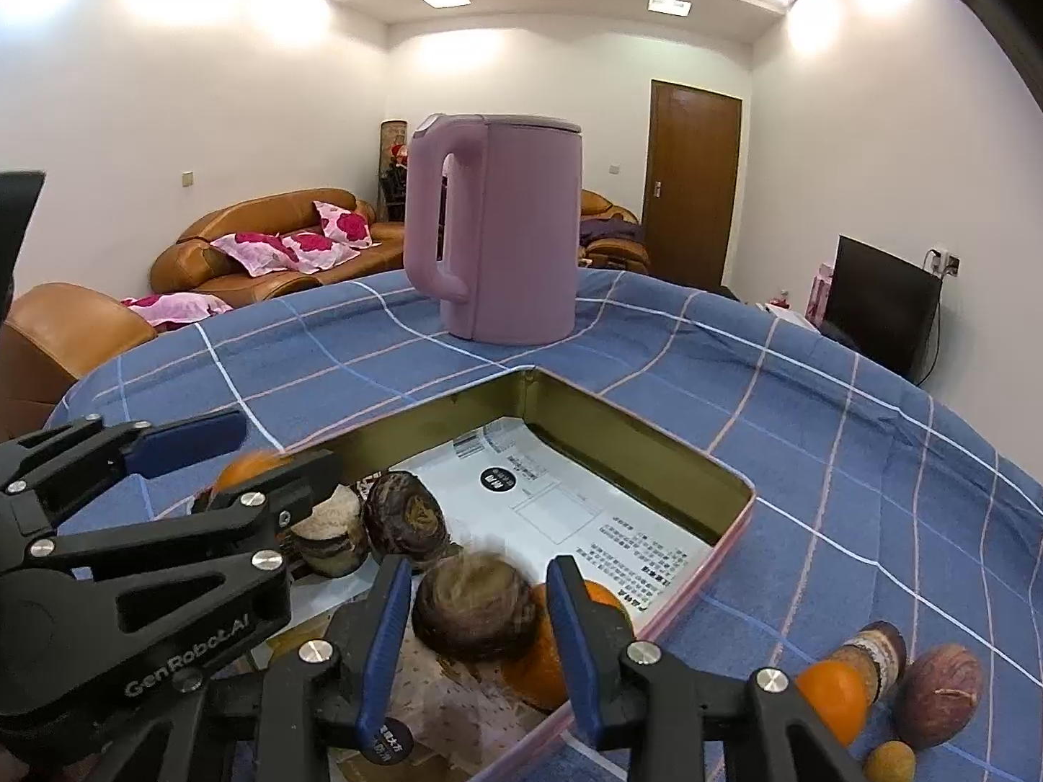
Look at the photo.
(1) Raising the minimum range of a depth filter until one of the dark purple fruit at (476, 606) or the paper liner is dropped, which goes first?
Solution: the dark purple fruit
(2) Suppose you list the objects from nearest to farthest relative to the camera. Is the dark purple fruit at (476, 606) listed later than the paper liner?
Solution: no
